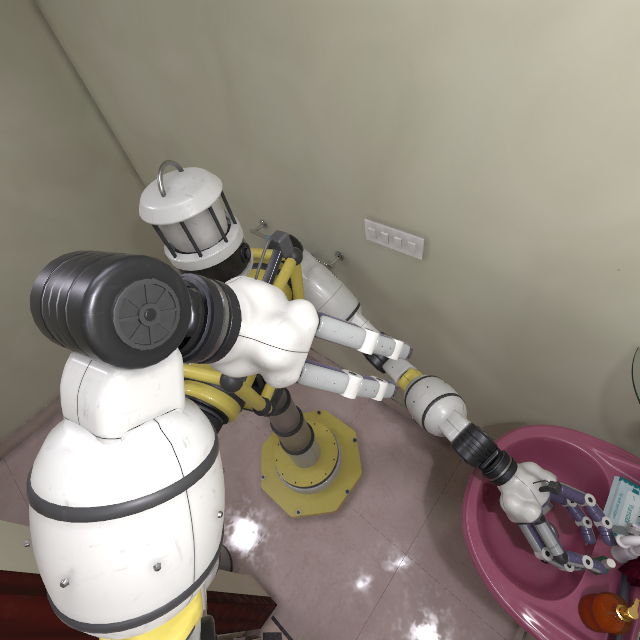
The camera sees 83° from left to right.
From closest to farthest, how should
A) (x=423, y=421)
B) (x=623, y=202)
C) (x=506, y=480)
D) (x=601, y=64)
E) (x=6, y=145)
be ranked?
(x=601, y=64) → (x=623, y=202) → (x=506, y=480) → (x=423, y=421) → (x=6, y=145)

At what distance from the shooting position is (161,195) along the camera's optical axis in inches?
26.12

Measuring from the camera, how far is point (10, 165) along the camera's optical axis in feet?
5.966

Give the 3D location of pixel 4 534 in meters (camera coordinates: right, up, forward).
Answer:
(-0.541, -0.368, 0.615)

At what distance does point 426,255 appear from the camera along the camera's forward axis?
44.52 inches

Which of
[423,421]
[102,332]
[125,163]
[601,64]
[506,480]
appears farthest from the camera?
[125,163]

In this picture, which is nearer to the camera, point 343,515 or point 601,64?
point 601,64

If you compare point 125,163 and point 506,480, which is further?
point 125,163

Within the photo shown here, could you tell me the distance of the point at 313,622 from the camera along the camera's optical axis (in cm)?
160.5

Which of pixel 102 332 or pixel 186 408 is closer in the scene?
pixel 102 332

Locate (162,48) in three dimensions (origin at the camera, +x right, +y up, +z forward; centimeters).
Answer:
(-56.4, 97.2, 128.3)

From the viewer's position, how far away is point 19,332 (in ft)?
7.109

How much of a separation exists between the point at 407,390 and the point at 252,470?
1.344 m

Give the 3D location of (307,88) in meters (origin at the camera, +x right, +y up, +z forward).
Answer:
(-0.035, 0.641, 0.992)

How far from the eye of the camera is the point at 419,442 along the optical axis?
6.613 feet

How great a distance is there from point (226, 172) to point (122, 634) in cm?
160.0

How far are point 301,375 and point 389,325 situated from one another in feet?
3.922

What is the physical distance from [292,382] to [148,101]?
5.755 ft

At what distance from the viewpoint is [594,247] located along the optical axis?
784 mm

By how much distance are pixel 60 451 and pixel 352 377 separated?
0.290 m

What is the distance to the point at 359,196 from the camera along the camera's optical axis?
1146mm

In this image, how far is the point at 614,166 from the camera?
66.4 centimetres

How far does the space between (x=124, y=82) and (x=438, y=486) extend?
2.463 m
